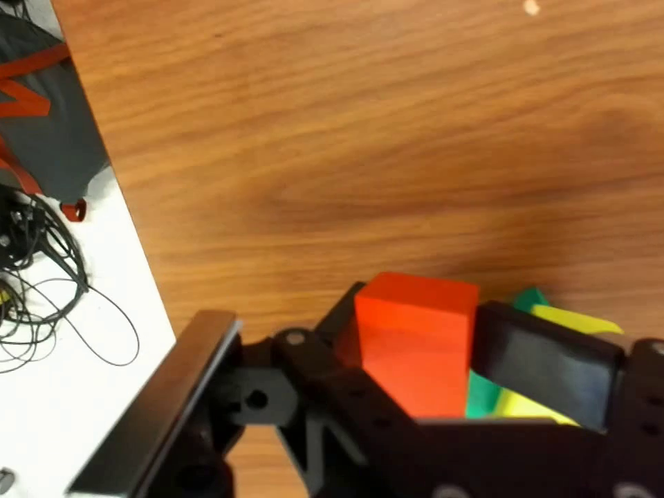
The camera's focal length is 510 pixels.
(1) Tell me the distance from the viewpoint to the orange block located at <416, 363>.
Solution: 5.6 in
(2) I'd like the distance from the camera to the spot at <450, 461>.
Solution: 3.0 in
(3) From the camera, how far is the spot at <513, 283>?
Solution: 8.5 in
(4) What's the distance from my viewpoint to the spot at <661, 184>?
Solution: 7.3 in
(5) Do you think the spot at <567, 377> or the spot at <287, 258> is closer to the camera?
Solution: The spot at <567, 377>
